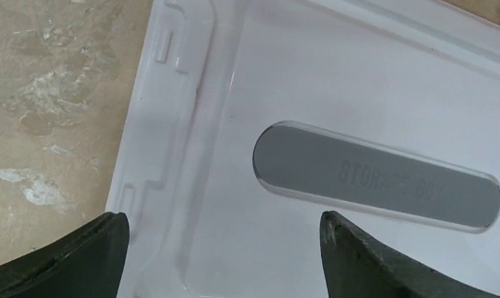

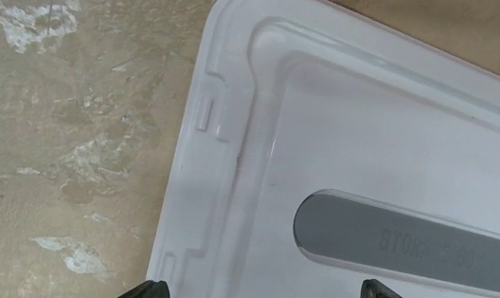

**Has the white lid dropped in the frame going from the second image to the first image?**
no

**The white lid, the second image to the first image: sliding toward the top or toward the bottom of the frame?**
toward the top

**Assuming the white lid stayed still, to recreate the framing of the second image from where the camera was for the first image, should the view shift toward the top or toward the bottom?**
toward the top

